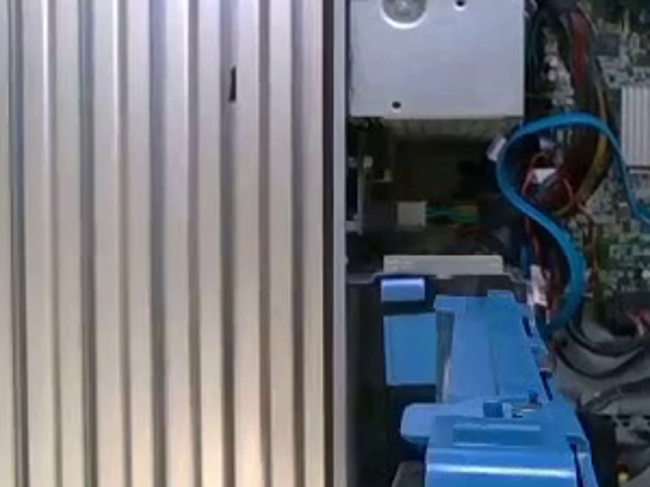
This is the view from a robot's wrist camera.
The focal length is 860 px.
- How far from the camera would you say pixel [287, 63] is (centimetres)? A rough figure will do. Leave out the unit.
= 46
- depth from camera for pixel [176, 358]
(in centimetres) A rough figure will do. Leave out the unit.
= 48
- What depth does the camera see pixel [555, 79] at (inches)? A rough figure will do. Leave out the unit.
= 17
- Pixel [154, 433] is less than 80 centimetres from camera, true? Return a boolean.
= True
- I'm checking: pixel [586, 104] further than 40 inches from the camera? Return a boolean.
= False
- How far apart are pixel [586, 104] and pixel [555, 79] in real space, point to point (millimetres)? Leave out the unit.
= 56
